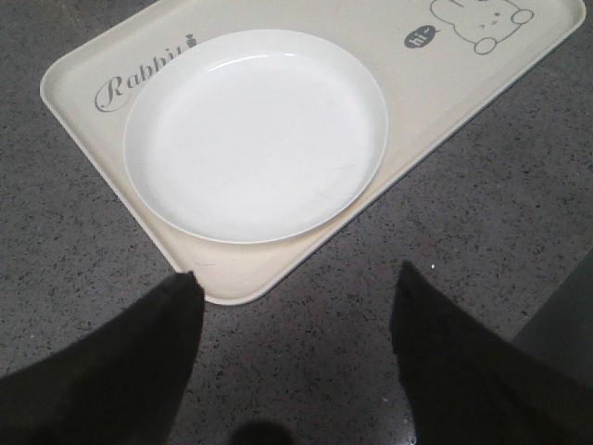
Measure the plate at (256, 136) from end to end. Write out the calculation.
Real size: about 18.3 cm
Edges: (124, 136), (386, 136)
Apparent size = 386 - 124 = 262 px
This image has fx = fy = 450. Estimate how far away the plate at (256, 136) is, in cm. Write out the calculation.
Depth = focal length * real size / apparent size = 450 * 18.3 / 262 = 31.4 cm
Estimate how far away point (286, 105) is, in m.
0.345
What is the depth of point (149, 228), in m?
0.299
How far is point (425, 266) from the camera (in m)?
0.279
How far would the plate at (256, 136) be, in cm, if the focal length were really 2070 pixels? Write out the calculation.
Depth = focal length * real size / apparent size = 2070 * 18.3 / 262 = 144.6 cm
